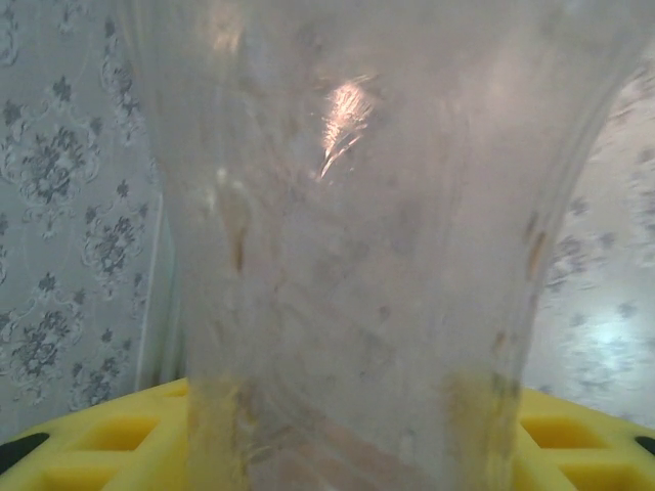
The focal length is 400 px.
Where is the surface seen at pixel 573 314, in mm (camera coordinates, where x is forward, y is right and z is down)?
(309, 187, 53)

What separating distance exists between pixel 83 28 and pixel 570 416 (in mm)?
312

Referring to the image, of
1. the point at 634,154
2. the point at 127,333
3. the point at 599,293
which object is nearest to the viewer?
the point at 634,154

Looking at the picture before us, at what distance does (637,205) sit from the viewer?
0.932 ft

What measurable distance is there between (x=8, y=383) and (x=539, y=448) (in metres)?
0.331

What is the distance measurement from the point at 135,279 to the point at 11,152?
0.155 m

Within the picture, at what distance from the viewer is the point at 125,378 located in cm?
38.3

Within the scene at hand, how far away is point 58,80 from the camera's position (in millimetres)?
242

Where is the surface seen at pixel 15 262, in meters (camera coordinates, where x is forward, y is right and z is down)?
(0.247, -0.197, 0.010)

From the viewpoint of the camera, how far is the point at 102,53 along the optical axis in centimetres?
26.4

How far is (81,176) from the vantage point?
10.85 inches

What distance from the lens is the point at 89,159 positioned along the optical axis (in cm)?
27.8

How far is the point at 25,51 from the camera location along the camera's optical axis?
0.722 ft

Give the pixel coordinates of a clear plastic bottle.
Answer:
[348, 257]

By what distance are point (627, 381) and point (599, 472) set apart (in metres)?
0.321

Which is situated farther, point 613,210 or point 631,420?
point 631,420

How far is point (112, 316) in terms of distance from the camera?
34.3cm
